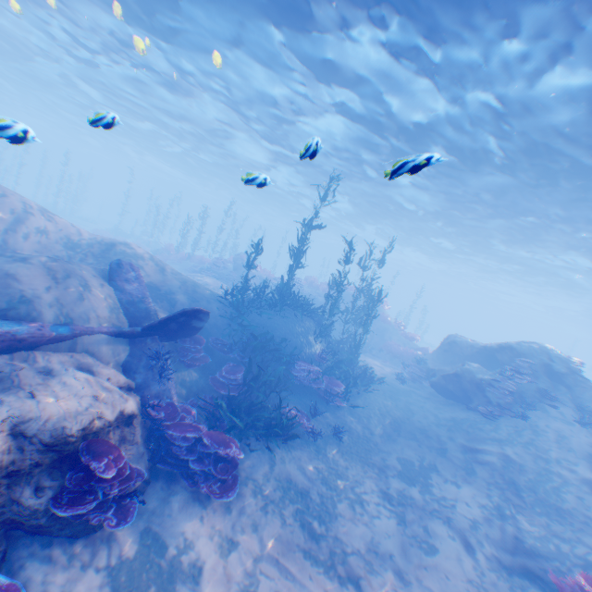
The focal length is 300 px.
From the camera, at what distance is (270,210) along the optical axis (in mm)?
57031

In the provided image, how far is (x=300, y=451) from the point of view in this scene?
8.88 m

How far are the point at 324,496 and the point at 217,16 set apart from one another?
17.9m

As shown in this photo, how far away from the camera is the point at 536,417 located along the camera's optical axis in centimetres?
1137

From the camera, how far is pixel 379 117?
15.0m

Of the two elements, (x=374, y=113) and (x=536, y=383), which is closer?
(x=536, y=383)

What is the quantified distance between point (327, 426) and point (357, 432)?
113 cm

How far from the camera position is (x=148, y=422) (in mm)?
6988

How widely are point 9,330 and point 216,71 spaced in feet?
55.1

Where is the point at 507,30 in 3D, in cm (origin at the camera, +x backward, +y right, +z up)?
(-862, 616, 775)

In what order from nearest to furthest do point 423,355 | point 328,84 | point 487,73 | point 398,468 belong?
point 398,468 < point 487,73 < point 328,84 < point 423,355

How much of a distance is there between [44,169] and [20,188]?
2642 cm

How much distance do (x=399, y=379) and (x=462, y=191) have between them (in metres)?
13.3

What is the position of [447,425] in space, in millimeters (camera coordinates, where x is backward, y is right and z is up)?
(-11523, 5888, -5023)

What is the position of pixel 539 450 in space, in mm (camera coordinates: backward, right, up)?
(-10039, 8267, -5223)

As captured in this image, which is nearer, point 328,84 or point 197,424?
point 197,424

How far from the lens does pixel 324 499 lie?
309 inches

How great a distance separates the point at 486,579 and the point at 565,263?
2902cm

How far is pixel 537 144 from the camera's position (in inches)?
505

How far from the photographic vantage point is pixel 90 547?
4969 mm

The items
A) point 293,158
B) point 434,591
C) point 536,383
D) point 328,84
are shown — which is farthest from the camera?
point 293,158

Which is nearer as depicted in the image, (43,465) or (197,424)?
(43,465)

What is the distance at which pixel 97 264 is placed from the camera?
10633 mm
